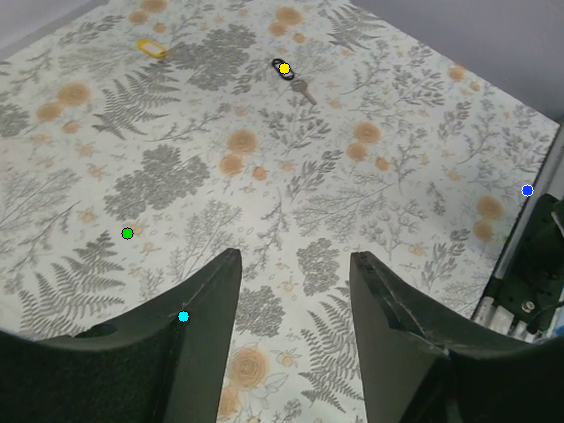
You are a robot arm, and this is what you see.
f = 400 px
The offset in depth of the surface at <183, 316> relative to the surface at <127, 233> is -38.6 centimeters.
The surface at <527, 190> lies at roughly 56.8 centimeters from the camera.
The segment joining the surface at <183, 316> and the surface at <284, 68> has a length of 58.9 centimeters.
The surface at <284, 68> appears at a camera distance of 62.0 centimeters.
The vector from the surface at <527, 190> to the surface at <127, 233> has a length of 55.2 centimeters.
